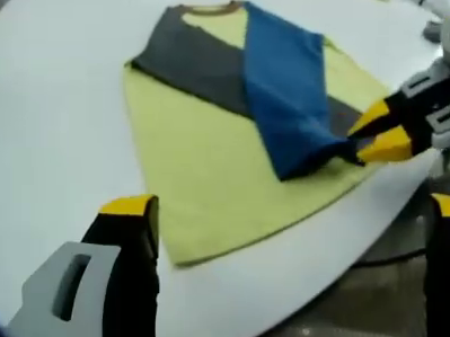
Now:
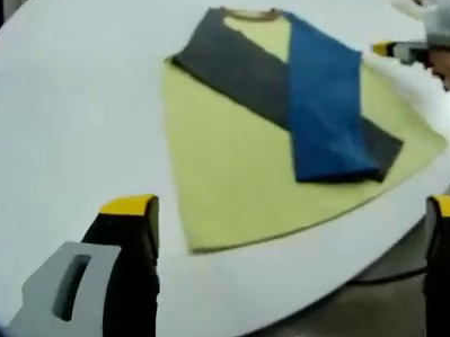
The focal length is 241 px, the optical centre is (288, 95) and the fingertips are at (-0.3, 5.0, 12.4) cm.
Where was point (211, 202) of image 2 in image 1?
[188, 210]
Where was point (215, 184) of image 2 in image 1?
[190, 190]
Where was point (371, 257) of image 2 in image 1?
[365, 244]
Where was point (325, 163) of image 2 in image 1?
[301, 154]
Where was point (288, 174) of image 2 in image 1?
[264, 168]
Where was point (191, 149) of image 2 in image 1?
[160, 155]
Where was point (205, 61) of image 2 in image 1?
[166, 61]
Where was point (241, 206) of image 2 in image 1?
[220, 210]
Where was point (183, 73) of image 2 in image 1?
[144, 76]
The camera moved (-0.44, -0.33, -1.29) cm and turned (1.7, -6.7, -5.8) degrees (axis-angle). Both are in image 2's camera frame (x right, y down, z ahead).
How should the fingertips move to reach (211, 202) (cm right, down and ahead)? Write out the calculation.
In image 1: (188, 210)
Lens distortion: too large to triangulate
Estimated depth ≈ 18.1 cm
Right of the camera ≈ -6.5 cm
Down from the camera ≈ 9.1 cm
Offset = (right, down, depth) - fingertips = (-6.5, 9.1, 18.1) - (-0.3, 5.0, 12.4) = (-6.2, 4.1, 5.7) cm
Would closing now pinch that exact spot? no
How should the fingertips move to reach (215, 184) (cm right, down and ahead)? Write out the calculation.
In image 1: (190, 190)
Lens distortion: too large to triangulate
Estimated depth ≈ 19.5 cm
Right of the camera ≈ -6.4 cm
Down from the camera ≈ 7.8 cm
Offset = (right, down, depth) - fingertips = (-6.4, 7.8, 19.5) - (-0.3, 5.0, 12.4) = (-6.1, 2.8, 7.1) cm
Would closing now pinch that exact spot? no
